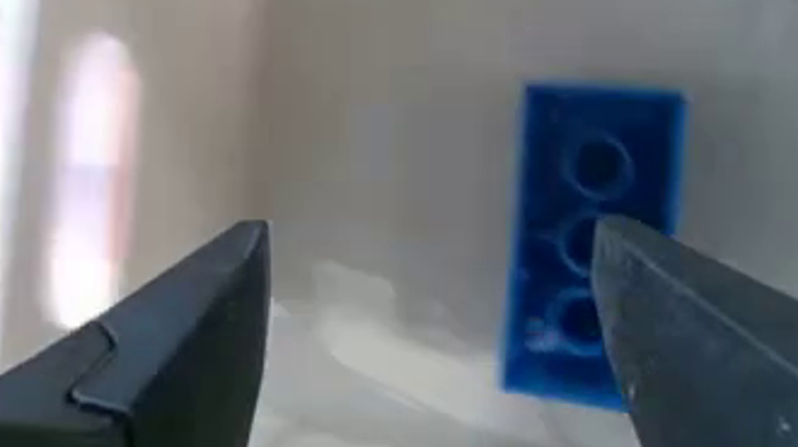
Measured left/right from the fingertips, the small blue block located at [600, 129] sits 4 centimetres to the right.
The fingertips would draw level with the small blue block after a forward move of 6 centimetres.
